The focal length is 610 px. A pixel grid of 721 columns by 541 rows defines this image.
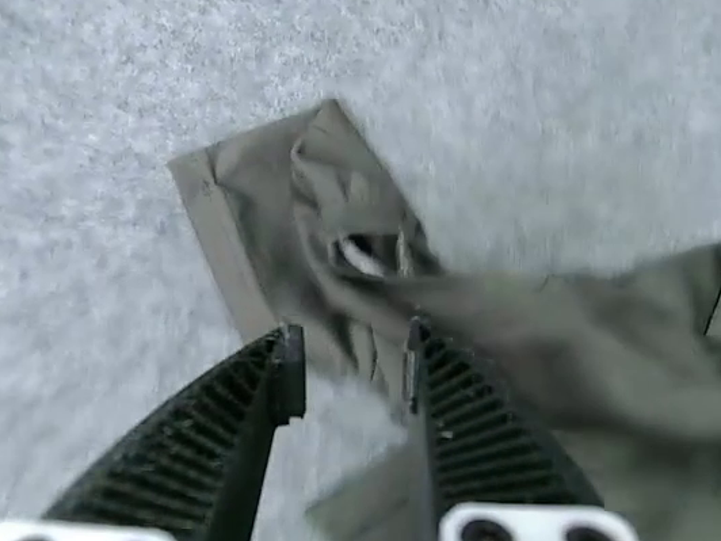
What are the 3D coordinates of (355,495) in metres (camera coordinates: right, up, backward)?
(-0.002, -0.095, -0.266)

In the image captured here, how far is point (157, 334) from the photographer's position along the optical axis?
10.18 inches

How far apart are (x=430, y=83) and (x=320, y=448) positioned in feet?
0.56

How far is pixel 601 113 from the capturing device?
11.54 inches

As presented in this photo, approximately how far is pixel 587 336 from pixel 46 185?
239 millimetres

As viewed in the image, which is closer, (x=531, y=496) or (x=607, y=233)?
(x=531, y=496)

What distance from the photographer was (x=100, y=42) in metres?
0.27

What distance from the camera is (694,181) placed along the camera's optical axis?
29.7 centimetres

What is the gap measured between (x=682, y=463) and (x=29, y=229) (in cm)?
29.5

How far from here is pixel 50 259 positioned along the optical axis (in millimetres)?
256

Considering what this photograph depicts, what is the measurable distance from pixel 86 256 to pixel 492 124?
0.19 m

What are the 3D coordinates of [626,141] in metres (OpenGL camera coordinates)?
(0.124, 0.060, -0.294)

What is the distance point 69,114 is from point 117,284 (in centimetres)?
7.7

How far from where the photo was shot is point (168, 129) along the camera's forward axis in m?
0.27

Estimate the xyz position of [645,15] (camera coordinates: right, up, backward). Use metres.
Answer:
(0.137, 0.122, -0.300)

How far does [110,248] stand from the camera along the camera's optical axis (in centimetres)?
25.9

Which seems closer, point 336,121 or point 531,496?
point 531,496

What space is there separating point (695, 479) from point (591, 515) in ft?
0.78

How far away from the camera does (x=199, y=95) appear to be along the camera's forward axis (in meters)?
0.27

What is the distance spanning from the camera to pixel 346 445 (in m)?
0.27
